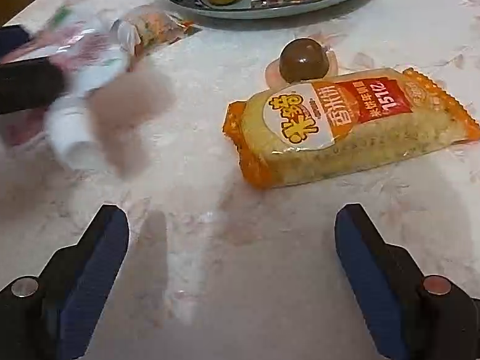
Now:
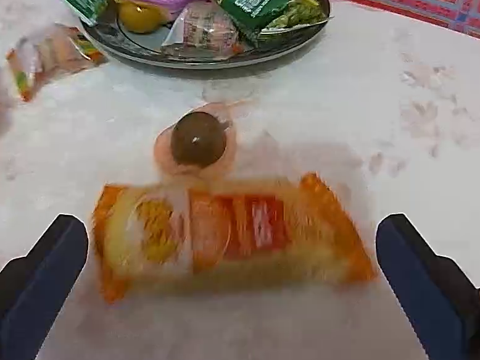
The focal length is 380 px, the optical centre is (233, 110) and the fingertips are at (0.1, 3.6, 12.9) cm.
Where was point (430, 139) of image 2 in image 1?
out of view
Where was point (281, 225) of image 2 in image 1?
[399, 94]
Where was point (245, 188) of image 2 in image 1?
[359, 76]
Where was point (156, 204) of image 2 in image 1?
[286, 96]
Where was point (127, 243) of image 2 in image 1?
[267, 128]
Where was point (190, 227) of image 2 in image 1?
[322, 105]
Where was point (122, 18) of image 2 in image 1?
out of view
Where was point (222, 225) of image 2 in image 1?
[349, 100]
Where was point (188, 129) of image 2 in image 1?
[294, 54]
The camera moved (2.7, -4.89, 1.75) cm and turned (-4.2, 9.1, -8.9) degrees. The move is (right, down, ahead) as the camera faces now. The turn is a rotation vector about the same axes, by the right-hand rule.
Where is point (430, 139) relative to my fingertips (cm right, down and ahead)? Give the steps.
Same point in image 1: out of view, so can't triangulate
Depth by eye ≈ 18.5 cm
Right of the camera ≈ 10.6 cm
Down from the camera ≈ 1.5 cm
Offset = (right, down, depth) - fingertips = (10.6, 1.5, 18.5) - (0.1, 3.6, 12.9) = (10.5, -2.1, 5.6) cm
Would closing now pinch that exact spot? no
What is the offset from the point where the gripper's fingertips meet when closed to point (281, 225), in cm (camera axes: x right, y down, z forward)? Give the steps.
Same point in image 1: (399, 94)
Lens distortion: large, but it mostly cancels out here
With the camera's turn undone = (399, 94) rotated by (4.2, -9.1, 8.9) degrees = (334, 88)
Parallax in y = 88 - 225 = -137 px
Pixels from centre = 88 - 110 = -22 px
Depth = (focal length · move down - pixels from centre · move ahead) / parallax = (380 · (-4.89) - (-22) · 1.75) / (-137) = (-1858.2 - (-38.5)) / (-137) = -1819.7 / (-137) = 13.3 cm
Right of the camera ≈ 1.7 cm
Down from the camera ≈ 4.2 cm
Offset = (right, down, depth) - fingertips = (1.7, 4.2, 13.3) - (0.1, 3.6, 12.9) = (1.6, 0.6, 0.4) cm
Would closing now pinch that exact spot? yes
